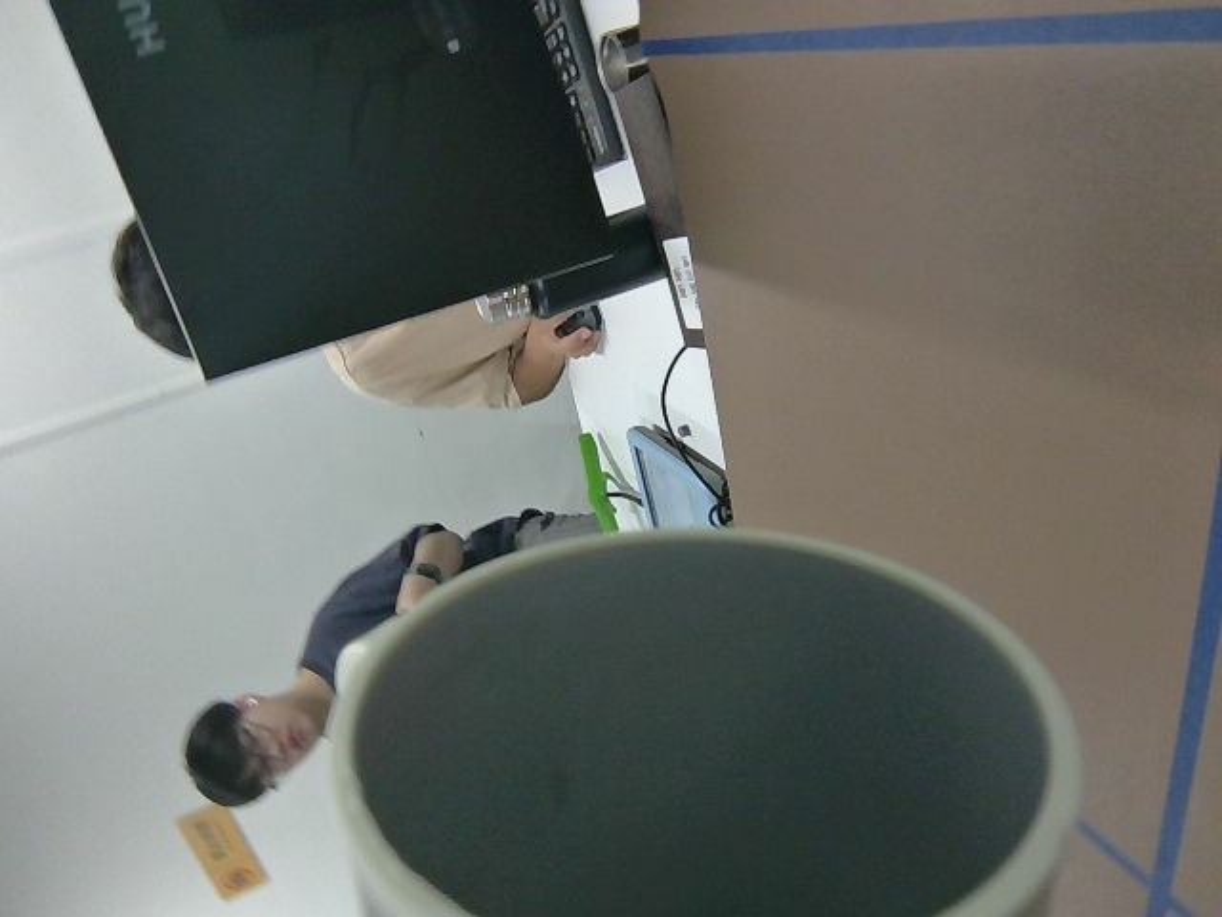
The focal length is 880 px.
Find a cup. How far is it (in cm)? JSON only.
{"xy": [707, 725], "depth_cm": 14.7}
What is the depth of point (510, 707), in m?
0.144
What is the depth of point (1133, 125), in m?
0.314
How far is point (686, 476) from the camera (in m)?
0.980
